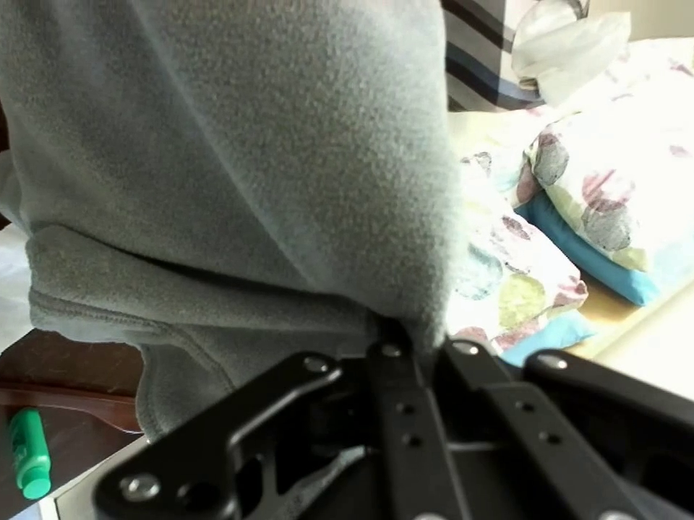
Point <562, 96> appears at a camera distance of 45.5 centimetres.
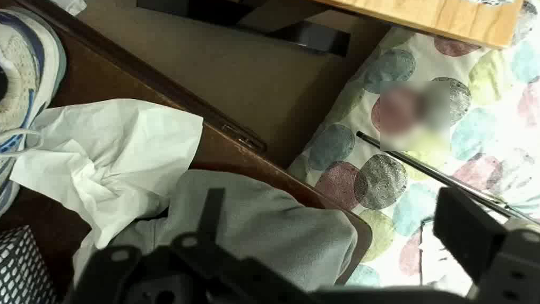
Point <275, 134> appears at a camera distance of 129.7 centimetres.
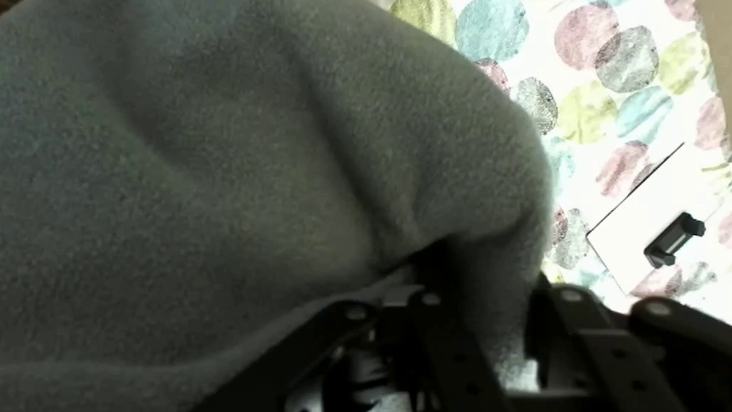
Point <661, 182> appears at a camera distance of 108.2 centimetres.
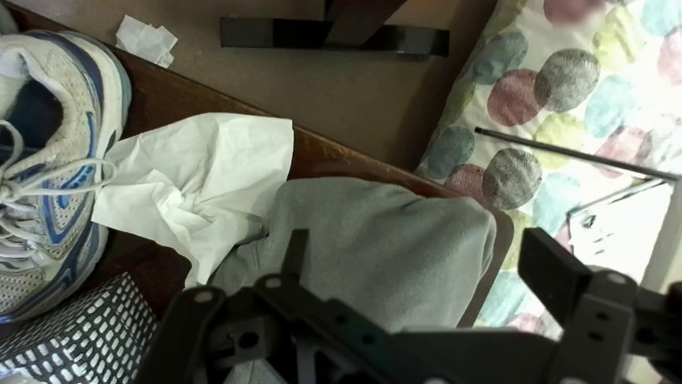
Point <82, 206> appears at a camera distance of 35.1 centimetres.
